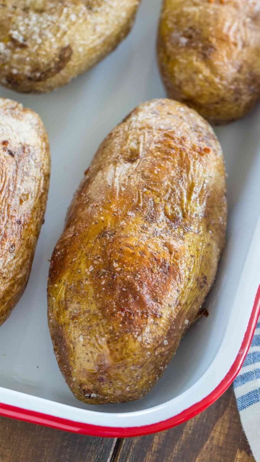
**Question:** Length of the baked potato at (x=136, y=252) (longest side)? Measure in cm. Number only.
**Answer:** 12.0

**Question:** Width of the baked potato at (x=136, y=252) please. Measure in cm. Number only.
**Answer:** 6.0

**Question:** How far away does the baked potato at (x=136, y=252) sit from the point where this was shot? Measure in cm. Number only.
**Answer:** 28.1

